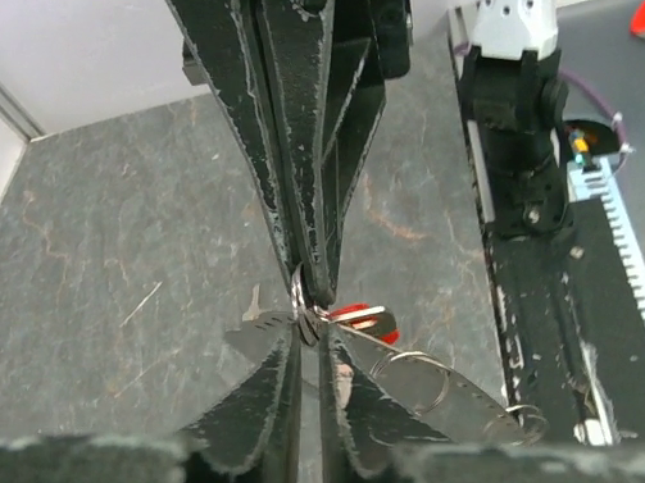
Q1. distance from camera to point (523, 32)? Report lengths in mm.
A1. roughly 456mm

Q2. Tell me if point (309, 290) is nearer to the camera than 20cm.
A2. yep

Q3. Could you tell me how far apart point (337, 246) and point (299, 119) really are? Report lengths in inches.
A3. roughly 1.6in

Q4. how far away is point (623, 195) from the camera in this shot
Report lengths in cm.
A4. roughly 53.7cm

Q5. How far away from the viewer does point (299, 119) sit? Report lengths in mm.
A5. roughly 138mm

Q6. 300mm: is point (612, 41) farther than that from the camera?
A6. yep

